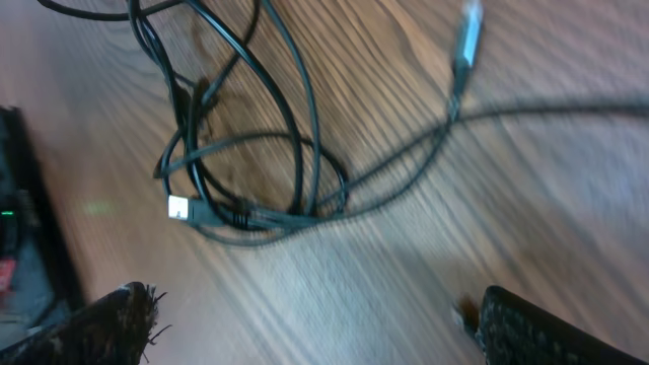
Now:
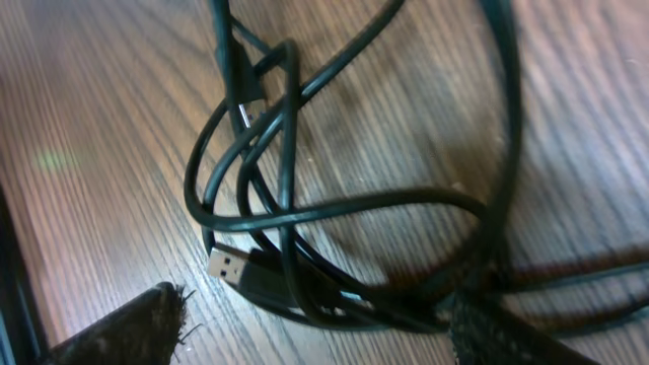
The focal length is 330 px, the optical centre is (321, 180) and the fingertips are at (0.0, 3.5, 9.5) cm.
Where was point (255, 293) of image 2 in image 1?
[201, 224]
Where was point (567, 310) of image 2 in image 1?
[381, 191]
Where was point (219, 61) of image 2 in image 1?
[170, 99]
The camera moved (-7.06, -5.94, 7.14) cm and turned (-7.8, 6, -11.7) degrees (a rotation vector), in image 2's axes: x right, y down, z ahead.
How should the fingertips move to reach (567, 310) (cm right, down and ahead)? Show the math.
In image 1: (381, 191)
Lens distortion: small
Corrected for the turn = (381, 191) rotated by (7.8, -6, 11.7) degrees = (347, 155)
Shift in x = 347 - 567 = -220 px
Pixels from centre = 347 - 321 = 26 px
Depth = (focal length * move right - pixels from centre * move ahead) / shift = (330 * (-7.06) - 26 * 7.14) / (-220) = (-2329.8 - 185.64) / (-220) = -2515.44 / (-220) = 11.4 cm
Right of the camera = (x - centre x) * depth / focal length = (567 - 321) * 11.4 / 330 = 8.5 cm
Down from the camera = (y - centre y) * depth / focal length = (310 - 180) * 11.4 / 330 = 4.5 cm
Offset = (right, down, depth) - fingertips = (8.5, 4.5, 11.4) - (0.0, 3.5, 9.5) = (8.5, 1.0, 1.9) cm
Between the fingers? no
